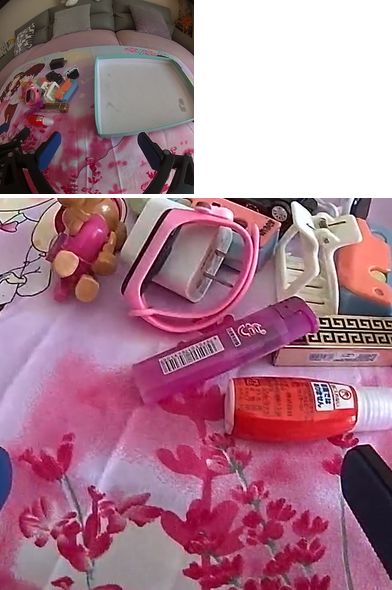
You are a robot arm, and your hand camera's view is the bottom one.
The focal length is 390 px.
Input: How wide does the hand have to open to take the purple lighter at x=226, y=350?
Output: 2.0 centimeters
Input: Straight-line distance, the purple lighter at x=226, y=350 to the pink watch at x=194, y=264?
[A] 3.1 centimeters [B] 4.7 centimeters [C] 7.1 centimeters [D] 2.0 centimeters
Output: [B] 4.7 centimeters
